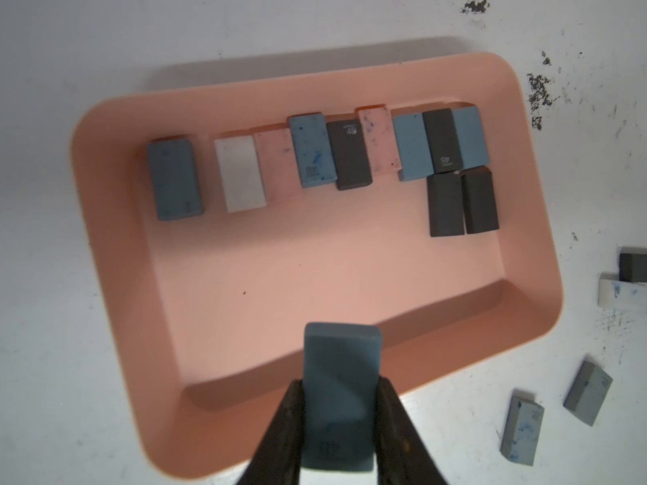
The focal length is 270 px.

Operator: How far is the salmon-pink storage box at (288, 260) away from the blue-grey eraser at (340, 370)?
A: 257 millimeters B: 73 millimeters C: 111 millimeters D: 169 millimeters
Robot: C: 111 millimeters
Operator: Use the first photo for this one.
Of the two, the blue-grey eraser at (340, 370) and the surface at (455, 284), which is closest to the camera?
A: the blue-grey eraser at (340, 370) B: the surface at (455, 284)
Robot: A: the blue-grey eraser at (340, 370)
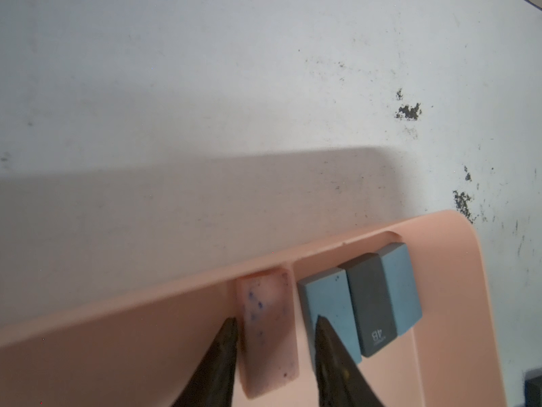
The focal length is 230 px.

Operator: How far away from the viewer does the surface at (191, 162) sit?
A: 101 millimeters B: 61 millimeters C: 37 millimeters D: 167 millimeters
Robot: A: 101 millimeters
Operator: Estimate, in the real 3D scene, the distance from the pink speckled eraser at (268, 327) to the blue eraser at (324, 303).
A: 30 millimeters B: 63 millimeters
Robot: A: 30 millimeters
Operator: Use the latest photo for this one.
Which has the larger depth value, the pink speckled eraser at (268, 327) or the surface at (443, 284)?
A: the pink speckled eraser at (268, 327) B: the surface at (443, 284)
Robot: B: the surface at (443, 284)
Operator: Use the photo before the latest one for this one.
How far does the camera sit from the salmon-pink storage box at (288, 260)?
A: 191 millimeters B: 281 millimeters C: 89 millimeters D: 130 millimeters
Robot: A: 191 millimeters
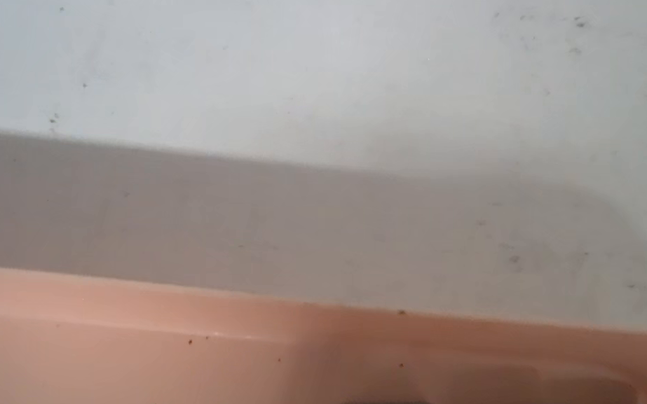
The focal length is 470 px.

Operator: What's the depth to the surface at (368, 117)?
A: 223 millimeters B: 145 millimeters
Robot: B: 145 millimeters
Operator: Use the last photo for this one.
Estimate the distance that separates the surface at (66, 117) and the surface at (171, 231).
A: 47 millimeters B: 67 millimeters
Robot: A: 47 millimeters
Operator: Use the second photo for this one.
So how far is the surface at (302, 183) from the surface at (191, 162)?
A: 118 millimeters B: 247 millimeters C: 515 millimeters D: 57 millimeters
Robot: D: 57 millimeters
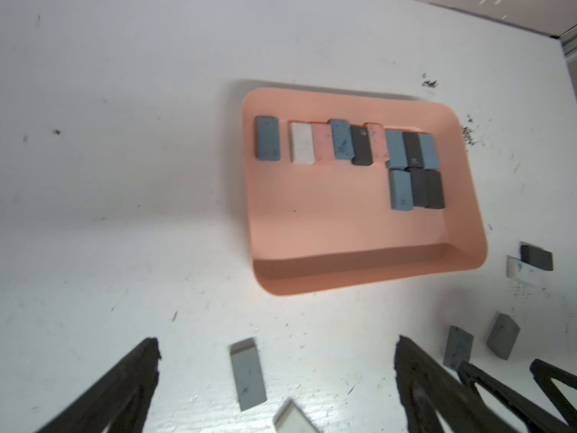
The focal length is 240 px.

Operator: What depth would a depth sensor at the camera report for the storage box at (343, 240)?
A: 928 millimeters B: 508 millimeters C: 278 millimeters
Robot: C: 278 millimeters
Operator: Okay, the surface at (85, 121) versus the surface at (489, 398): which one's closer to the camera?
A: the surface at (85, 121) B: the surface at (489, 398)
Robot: A: the surface at (85, 121)
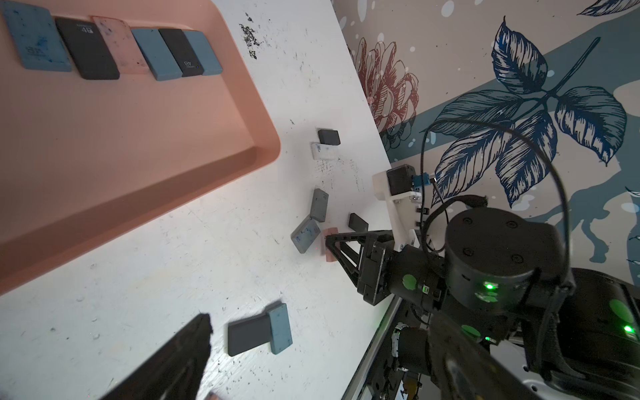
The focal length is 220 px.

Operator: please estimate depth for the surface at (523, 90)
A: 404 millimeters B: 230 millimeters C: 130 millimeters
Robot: A: 404 millimeters
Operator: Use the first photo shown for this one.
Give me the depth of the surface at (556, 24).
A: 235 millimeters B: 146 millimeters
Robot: A: 235 millimeters
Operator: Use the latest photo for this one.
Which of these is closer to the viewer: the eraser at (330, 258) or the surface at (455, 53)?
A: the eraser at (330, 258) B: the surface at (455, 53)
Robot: A: the eraser at (330, 258)
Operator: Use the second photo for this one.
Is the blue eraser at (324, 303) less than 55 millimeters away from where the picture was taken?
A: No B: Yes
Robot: A: No
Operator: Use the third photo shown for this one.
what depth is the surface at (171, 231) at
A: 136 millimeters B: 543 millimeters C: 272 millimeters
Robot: A: 136 millimeters
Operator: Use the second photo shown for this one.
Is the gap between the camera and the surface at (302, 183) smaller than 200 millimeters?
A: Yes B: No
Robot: A: Yes
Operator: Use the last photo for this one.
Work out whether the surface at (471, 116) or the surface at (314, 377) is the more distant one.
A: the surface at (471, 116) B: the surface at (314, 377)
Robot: A: the surface at (471, 116)
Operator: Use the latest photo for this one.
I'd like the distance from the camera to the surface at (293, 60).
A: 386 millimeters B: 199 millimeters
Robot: A: 386 millimeters
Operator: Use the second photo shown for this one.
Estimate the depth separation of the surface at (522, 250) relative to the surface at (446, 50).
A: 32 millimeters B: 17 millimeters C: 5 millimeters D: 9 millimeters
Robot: A: 32 millimeters
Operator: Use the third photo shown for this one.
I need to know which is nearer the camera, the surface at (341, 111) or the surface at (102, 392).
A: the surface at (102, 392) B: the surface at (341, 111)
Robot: A: the surface at (102, 392)
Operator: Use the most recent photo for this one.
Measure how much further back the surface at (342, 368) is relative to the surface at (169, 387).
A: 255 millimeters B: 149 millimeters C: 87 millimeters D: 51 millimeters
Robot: A: 255 millimeters
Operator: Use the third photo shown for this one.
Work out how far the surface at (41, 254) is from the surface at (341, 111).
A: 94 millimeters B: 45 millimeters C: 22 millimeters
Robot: A: 94 millimeters
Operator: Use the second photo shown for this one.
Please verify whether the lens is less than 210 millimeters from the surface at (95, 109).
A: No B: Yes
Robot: B: Yes
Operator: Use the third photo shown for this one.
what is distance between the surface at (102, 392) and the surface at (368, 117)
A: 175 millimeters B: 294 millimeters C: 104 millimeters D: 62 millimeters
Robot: C: 104 millimeters
